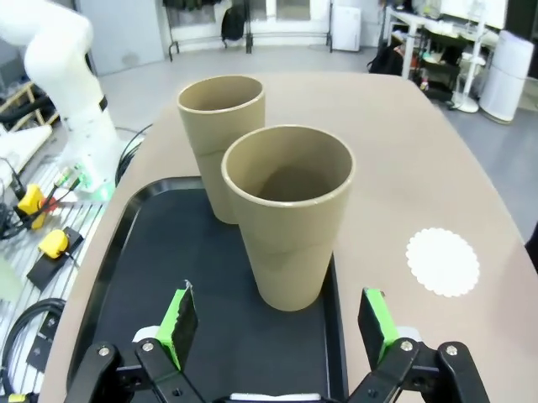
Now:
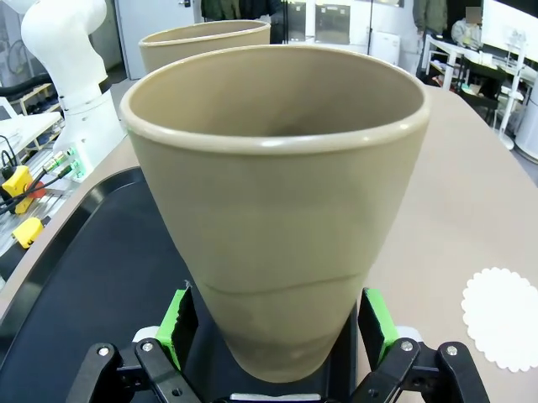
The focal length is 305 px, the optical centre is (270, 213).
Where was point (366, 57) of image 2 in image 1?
[328, 134]
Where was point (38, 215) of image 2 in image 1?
[55, 227]
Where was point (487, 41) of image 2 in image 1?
[447, 12]
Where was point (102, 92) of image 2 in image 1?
[102, 110]
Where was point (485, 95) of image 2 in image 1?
[447, 62]
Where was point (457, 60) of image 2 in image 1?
[418, 30]
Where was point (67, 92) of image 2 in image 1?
[71, 114]
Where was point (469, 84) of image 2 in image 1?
[431, 52]
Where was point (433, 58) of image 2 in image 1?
[394, 29]
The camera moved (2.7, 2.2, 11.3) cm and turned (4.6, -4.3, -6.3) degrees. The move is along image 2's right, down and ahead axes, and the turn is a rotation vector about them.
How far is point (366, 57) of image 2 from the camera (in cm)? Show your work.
In image 1: (328, 134)
Lens distortion: too large to triangulate
Depth by eye ≈ 9.5 cm
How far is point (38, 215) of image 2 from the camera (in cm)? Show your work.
In image 1: (55, 227)
Lens distortion: too large to triangulate
Depth by eye ≈ 50.1 cm
